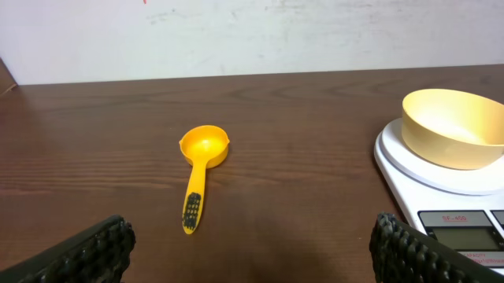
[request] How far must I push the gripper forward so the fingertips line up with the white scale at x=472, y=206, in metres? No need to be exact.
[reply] 0.13m from the fingertips.
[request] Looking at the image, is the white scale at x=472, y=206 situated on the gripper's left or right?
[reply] Pretty sure it's right.
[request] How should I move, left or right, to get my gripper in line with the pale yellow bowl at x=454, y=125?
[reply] Going by the photo, right.
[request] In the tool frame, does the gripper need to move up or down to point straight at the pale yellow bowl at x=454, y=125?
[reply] It's down.
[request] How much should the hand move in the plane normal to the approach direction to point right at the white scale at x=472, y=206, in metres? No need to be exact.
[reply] Move the gripper 0.22m right and 0.10m down.
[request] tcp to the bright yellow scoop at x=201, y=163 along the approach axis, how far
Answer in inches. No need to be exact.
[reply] Around 8in forward.
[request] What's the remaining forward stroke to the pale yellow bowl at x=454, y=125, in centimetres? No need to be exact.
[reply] 23cm from the fingertips.
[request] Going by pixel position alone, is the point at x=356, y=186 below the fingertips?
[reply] No.
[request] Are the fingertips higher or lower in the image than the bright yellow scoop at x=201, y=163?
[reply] In the image, the fingertips appear lower than the bright yellow scoop at x=201, y=163.
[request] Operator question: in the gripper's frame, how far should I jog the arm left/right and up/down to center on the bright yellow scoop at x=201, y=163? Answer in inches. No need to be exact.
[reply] You'd move 3in left and 4in down.
